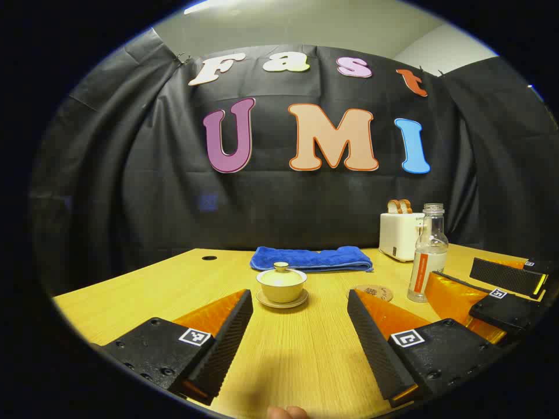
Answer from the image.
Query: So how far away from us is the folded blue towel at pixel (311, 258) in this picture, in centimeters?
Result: 47
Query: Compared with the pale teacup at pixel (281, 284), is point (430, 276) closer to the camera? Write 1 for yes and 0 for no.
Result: 1
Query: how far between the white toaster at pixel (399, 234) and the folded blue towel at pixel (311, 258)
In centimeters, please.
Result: 27
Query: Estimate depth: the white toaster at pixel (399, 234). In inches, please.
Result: 18
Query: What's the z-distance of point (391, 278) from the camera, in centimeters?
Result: 34
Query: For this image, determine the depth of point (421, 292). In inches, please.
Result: 8
